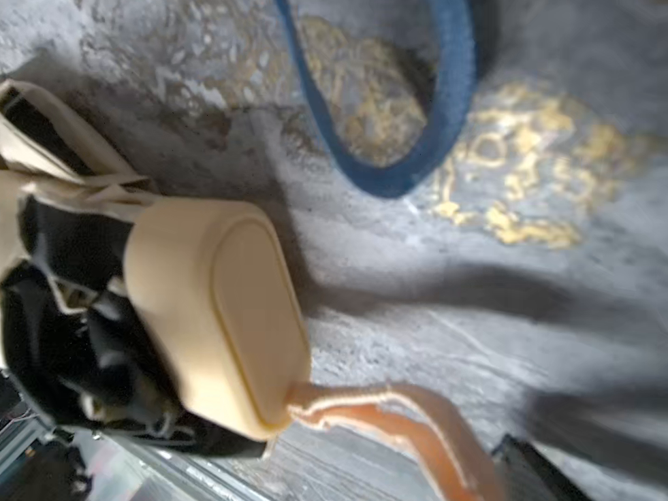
Can you tell how much farther the camera is from point (x=548, y=276) than from point (x=559, y=62), in cm? Reply in plain English. -> It's 2.1cm deeper.
Can you tell how much farther the camera is from point (x=52, y=307) than from point (x=508, y=56), in cm? Reply in plain English. -> It's 3.6cm deeper.
Can you tell how much farther the camera is from point (x=327, y=232) than from point (x=597, y=248), in cm? Reply in plain English. -> It's 2.9cm deeper.
Find the depth of point (x=16, y=291). Use cm. Reply in plain English. -> I'd estimate 9.7cm.
